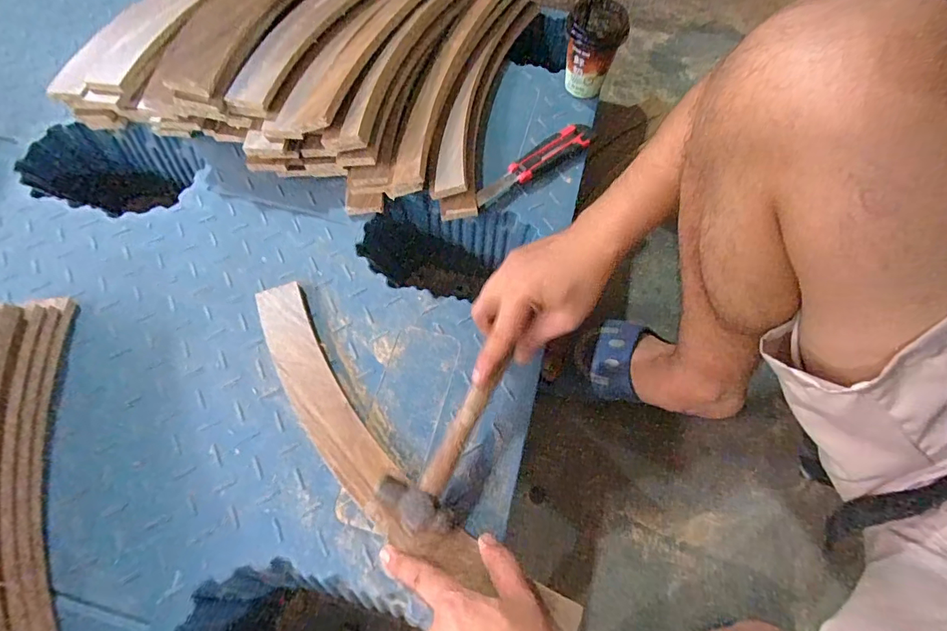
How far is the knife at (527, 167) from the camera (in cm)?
62.5
